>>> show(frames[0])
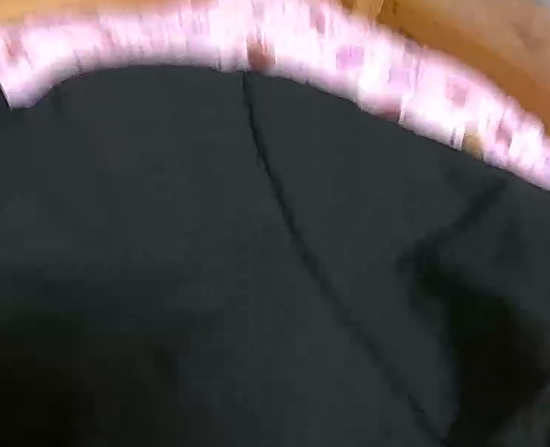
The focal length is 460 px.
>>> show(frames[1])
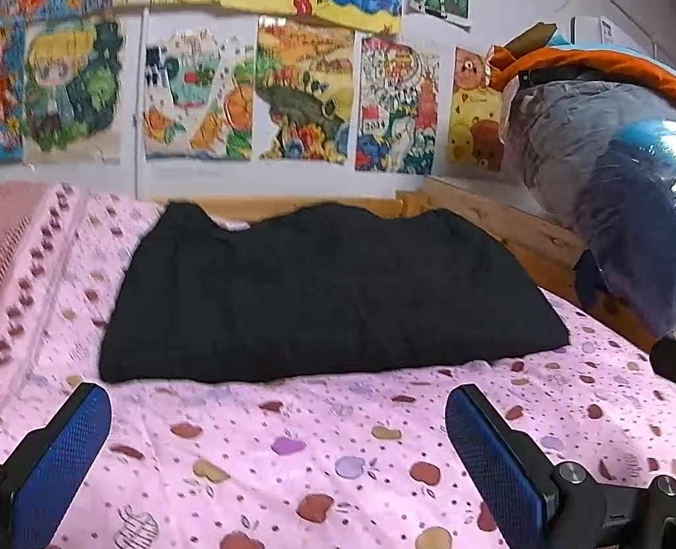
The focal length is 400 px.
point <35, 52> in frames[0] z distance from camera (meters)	0.219
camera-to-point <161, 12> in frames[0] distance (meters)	0.285
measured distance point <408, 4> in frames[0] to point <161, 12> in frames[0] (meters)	0.375
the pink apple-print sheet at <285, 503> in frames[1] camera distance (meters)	0.178
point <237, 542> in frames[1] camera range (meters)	0.146
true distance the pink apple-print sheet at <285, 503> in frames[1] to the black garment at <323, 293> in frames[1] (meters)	0.255
